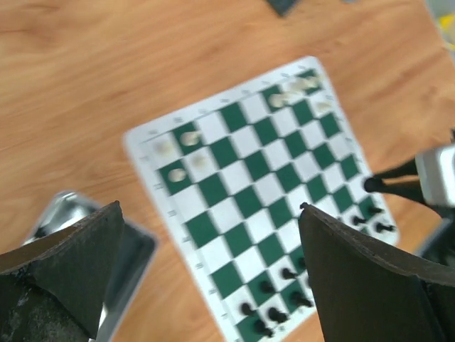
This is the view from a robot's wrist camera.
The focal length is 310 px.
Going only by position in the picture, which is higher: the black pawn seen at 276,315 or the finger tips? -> The finger tips.
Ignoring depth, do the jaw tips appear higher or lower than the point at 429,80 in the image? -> Lower.
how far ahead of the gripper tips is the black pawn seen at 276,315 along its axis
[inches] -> 1.2
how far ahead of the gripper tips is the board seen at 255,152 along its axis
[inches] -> 8.4
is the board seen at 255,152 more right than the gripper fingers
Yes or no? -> Yes.
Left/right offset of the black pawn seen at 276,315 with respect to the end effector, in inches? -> 3.4 to the right
